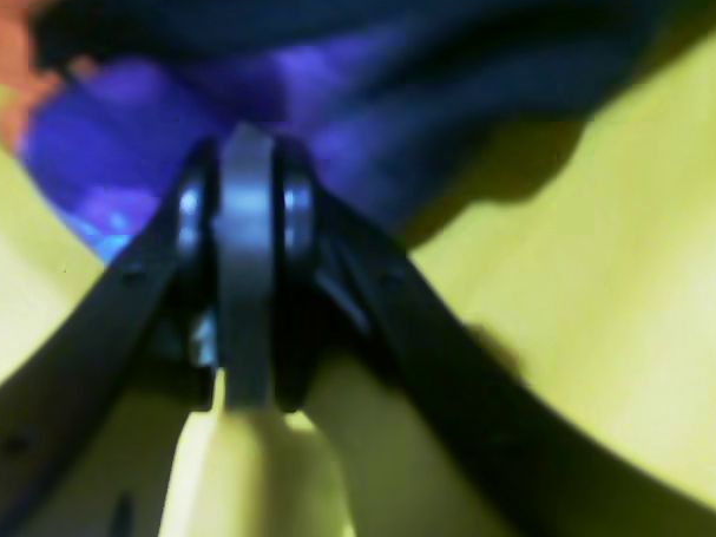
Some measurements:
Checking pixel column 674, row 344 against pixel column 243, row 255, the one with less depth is pixel column 243, row 255.
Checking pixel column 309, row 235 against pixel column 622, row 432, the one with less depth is pixel column 309, row 235.
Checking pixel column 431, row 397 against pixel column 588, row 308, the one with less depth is pixel column 431, row 397.
